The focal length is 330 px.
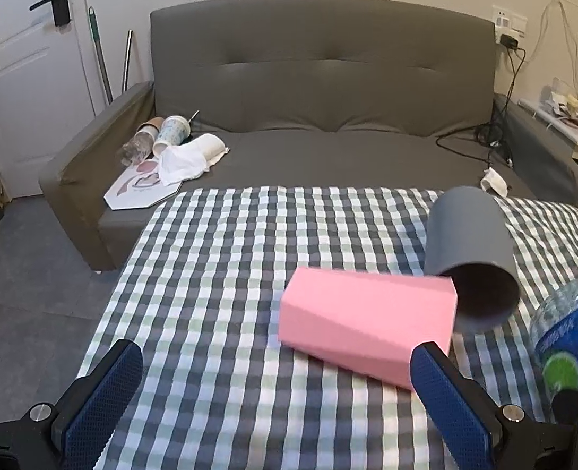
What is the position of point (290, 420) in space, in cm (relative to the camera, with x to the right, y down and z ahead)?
(0.1, 10.5, 16.4)

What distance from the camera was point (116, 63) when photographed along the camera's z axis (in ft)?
3.213

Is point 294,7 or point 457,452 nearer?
point 457,452

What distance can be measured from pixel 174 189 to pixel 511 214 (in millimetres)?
672

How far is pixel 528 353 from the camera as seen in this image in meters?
0.184

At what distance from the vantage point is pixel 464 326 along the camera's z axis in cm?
20.7

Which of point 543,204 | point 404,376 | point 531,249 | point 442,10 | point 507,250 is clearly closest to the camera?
point 404,376

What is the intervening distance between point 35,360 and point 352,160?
3.443 feet

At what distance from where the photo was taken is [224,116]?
978 millimetres

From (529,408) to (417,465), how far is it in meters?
0.092

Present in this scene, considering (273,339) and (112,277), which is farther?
(112,277)

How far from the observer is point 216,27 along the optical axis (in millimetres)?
844

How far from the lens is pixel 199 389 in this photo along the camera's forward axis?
0.585 ft

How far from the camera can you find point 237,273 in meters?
0.254

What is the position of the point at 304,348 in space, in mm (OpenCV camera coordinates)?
(9, 64, 177)

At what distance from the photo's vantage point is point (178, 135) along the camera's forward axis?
0.871 meters

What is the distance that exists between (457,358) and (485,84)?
3.480 ft

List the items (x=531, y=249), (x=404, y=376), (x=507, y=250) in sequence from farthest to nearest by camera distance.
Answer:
(x=531, y=249), (x=507, y=250), (x=404, y=376)

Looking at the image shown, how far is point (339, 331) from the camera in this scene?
0.163 m

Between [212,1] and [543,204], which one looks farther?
[212,1]

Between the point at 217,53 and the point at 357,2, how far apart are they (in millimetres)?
461

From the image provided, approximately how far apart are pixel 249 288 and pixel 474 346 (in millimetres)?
173

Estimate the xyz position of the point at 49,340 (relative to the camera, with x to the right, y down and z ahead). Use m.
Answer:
(-0.698, 0.299, 0.728)
